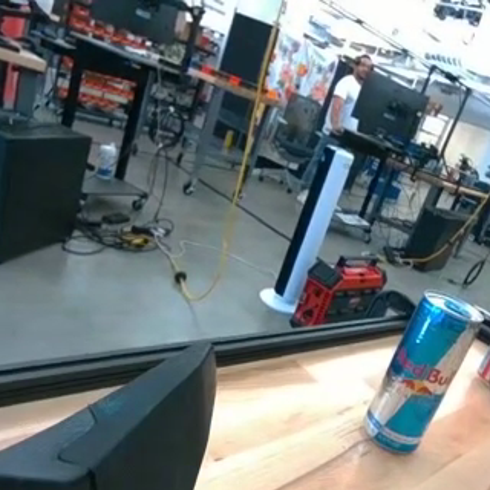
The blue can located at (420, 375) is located 12 inches from the end effector's fingertips.
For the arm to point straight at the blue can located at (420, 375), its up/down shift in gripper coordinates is 6 inches down.
